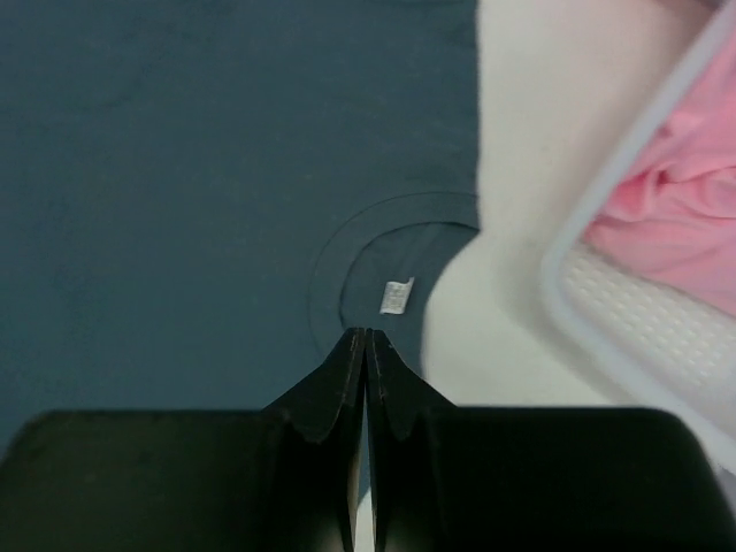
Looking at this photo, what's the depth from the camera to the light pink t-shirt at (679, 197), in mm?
Approximately 316 millimetres.

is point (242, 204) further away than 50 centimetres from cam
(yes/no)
No.

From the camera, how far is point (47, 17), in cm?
About 32.9 centimetres from the camera.

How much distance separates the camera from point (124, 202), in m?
Point (124, 202) sits about 0.340 metres away.

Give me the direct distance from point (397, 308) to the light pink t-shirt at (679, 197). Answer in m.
Close to 0.216 metres.

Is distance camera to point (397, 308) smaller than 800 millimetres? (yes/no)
Yes.

